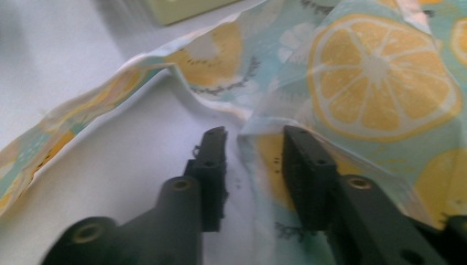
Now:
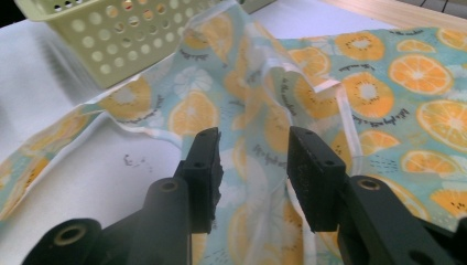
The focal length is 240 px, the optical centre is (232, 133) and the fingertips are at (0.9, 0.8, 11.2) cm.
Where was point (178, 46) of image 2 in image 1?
out of view
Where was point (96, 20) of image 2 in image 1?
out of view
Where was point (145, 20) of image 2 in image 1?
out of view
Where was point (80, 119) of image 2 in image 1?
[133, 75]
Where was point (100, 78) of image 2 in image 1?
[161, 9]
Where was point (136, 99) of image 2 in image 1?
[218, 57]
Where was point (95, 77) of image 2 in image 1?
[153, 7]
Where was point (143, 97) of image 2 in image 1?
[230, 55]
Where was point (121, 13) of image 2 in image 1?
out of view
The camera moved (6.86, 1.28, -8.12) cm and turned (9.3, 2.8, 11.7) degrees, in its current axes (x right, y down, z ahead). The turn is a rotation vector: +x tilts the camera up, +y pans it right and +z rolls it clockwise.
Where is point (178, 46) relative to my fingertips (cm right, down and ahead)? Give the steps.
Same point in image 1: out of view, so can't triangulate
Depth by eye ≈ 22.0 cm
Right of the camera = (x - centre x) * depth / focal length = (178 - 232) * 22.0 / 240 = -5.0 cm
Down from the camera = (y - centre y) * depth / focal length = (46 - 133) * 22.0 / 240 = -8.0 cm
Offset = (right, down, depth) - fingertips = (-5.0, -8.0, 22.0) - (0.9, 0.8, 11.2) = (-5.9, -8.8, 10.8) cm
Between the fingers? no
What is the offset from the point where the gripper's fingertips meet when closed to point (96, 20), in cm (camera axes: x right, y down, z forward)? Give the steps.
Same point in image 1: out of view, so can't triangulate
Depth by eye ≈ 20.3 cm
Right of the camera ≈ -11.7 cm
Down from the camera ≈ -9.6 cm
Offset = (right, down, depth) - fingertips = (-11.7, -9.6, 20.3) - (0.9, 0.8, 11.2) = (-12.6, -10.4, 9.1) cm
Between the fingers? no
